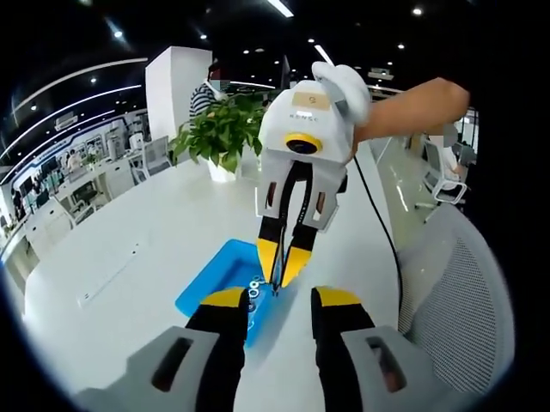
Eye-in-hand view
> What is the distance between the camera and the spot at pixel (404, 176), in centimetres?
266.6 cm, roughly.
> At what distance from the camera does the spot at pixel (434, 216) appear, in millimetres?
The camera is 254 mm from the spot at pixel (434, 216).
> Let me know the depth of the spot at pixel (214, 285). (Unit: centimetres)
Around 28.5 cm.
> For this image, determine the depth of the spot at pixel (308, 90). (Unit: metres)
Maybe 0.107 m.
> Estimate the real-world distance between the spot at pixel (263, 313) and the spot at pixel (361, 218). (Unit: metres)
They're about 0.356 m apart.
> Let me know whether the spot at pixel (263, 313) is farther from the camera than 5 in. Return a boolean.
True
